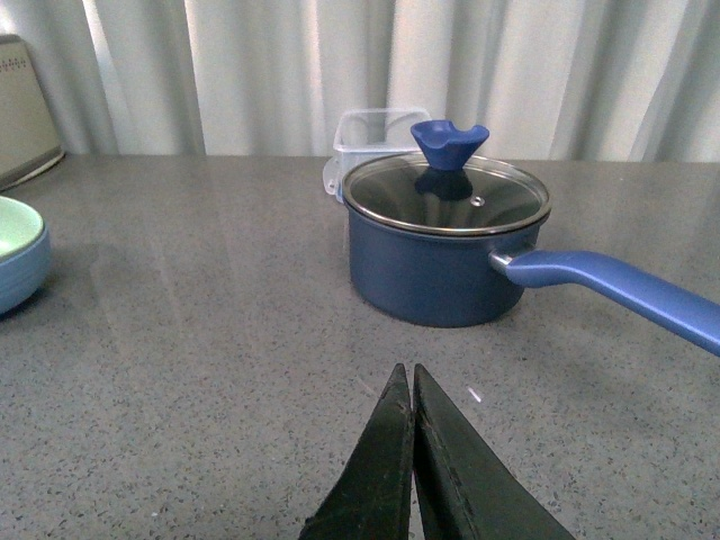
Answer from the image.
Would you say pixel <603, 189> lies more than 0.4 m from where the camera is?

yes

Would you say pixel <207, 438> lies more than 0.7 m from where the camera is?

no

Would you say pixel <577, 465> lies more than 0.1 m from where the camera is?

yes

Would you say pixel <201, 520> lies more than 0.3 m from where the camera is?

no

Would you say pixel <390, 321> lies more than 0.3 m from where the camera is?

yes

